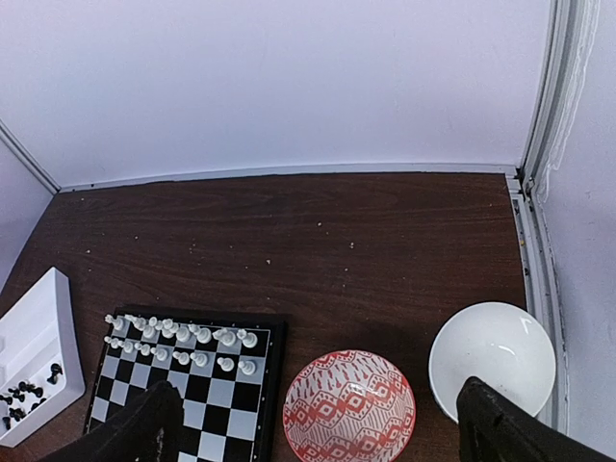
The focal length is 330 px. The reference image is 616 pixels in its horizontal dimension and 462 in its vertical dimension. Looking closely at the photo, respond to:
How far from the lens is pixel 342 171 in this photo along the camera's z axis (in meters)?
0.500

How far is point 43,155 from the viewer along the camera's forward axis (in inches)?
25.65

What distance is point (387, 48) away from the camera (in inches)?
13.86

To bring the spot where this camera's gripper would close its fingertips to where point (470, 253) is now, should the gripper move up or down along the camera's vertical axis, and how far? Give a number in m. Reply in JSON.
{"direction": "up", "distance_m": 0.024}

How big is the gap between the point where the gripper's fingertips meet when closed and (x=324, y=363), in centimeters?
21.0

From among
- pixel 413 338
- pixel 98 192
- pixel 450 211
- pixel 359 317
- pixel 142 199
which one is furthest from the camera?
pixel 98 192

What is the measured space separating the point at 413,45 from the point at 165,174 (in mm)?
528

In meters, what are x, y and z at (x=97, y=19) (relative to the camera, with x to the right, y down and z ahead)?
(-0.328, -0.319, 0.352)

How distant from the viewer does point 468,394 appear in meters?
0.086

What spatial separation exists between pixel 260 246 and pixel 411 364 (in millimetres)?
253

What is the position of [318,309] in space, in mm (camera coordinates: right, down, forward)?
(6, 94, 375)

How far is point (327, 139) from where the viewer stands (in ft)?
1.606

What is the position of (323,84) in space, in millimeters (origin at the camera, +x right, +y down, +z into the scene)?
(15, -195, 413)

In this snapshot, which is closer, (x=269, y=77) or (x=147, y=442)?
(x=147, y=442)

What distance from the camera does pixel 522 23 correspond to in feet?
0.908

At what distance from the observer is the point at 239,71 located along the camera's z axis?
415mm

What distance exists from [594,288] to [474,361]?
6.20 inches

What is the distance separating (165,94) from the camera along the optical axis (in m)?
0.463

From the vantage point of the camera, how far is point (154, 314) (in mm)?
410

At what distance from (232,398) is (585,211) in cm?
45.3

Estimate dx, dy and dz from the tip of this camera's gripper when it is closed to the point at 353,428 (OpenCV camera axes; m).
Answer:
(0.038, 0.141, 0.185)

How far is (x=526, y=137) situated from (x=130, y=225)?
69.6cm

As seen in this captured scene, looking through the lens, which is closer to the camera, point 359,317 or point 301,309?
point 359,317

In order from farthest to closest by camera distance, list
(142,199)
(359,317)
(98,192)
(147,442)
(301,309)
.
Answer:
(98,192)
(142,199)
(301,309)
(359,317)
(147,442)

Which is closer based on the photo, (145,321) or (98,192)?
(145,321)

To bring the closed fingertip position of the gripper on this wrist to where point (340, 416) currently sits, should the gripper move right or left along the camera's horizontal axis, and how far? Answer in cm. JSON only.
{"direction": "right", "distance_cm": 2.5}

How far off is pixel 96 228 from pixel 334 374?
578 millimetres
